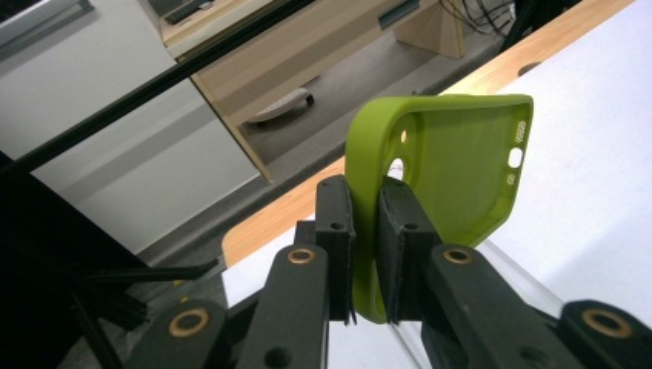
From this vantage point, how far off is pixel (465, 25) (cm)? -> about 169.4 centimetres
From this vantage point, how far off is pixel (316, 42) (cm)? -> about 138.8 centimetres
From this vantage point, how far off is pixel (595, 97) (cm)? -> about 40.0 centimetres
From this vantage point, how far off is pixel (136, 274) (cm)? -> about 123.3 centimetres
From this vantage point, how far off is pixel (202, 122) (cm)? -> about 133.6 centimetres
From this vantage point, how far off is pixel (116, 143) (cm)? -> about 124.6 centimetres
